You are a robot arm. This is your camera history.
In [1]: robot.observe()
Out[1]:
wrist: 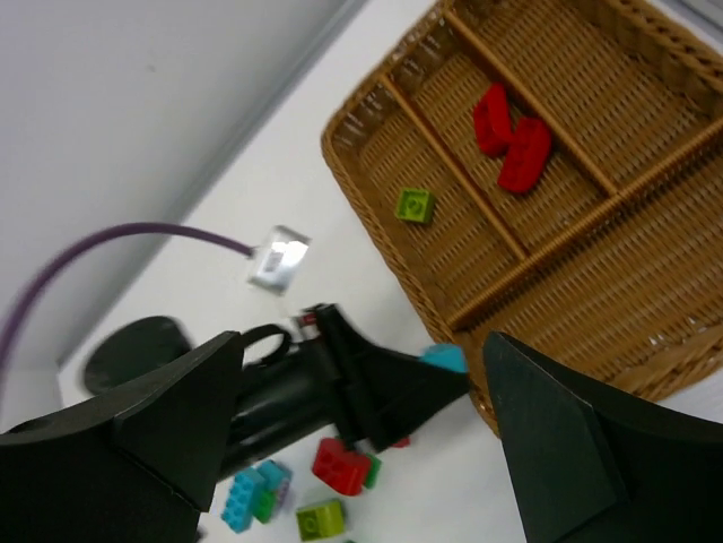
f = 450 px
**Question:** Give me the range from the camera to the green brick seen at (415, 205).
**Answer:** 18.5 inches from the camera.

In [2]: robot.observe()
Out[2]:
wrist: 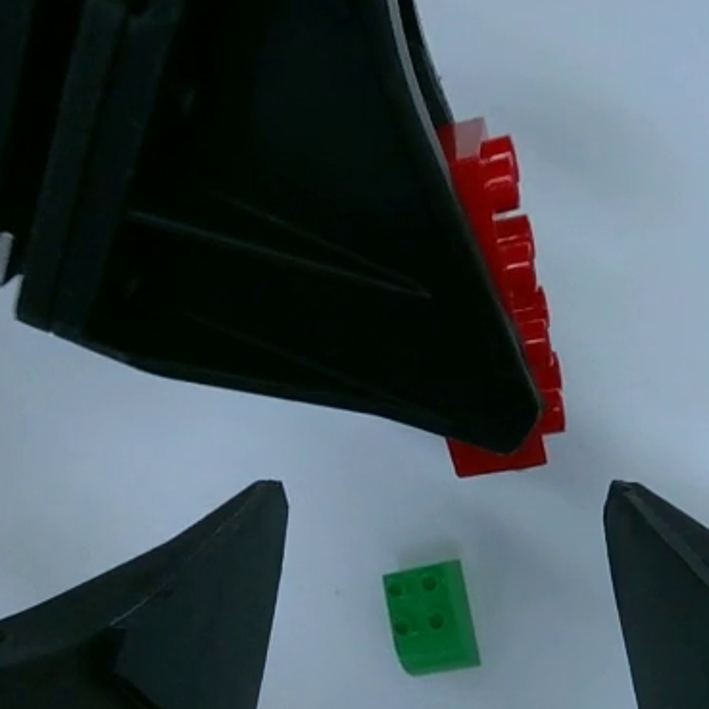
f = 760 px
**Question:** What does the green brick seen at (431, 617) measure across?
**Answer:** roughly 1.4 inches

